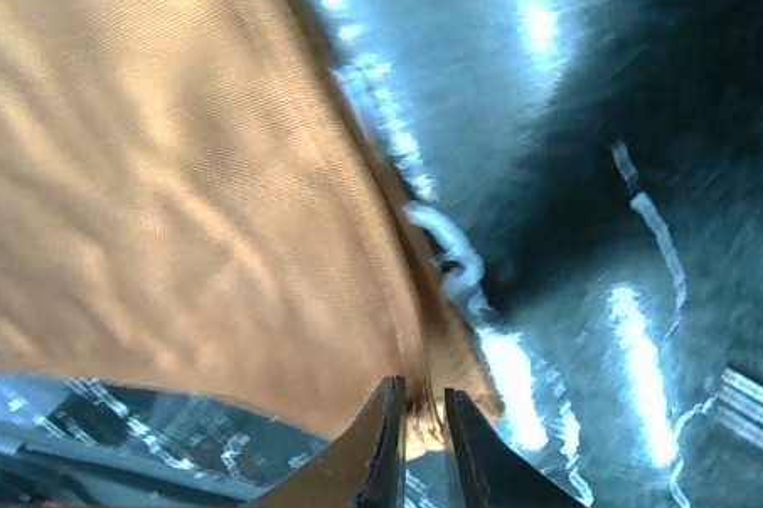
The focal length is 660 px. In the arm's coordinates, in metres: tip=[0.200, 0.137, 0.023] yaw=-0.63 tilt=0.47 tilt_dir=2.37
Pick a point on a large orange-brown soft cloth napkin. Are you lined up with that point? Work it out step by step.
Large orange-brown soft cloth napkin: at (140, 194)
Where the gripper would land: (451, 353)
Error right in the image ≈ -0.088 m
Error up in the image ≈ 0.021 m
Image right, in the arm's axes = (cos(yaw), sin(yaw)) = (cos(-0.63), sin(-0.63)) = (0.808, -0.589)
Image up, in the arm's axes = (-sin(yaw), cos(yaw)) = (0.589, 0.808)
Move = error right × image right + error up × image up = -0.088 × (0.808, -0.589) + 0.021 × (0.589, 0.808) = (-0.059, 0.069) m
New position = tip + move = (0.200, 0.137) + (-0.059, 0.069) = (0.141, 0.206) m
Distance to move = √((-0.059)² + 0.069²) = 0.091 m
Lined up (within 0.02 m)? 0.091 ≥ 0.02, so no
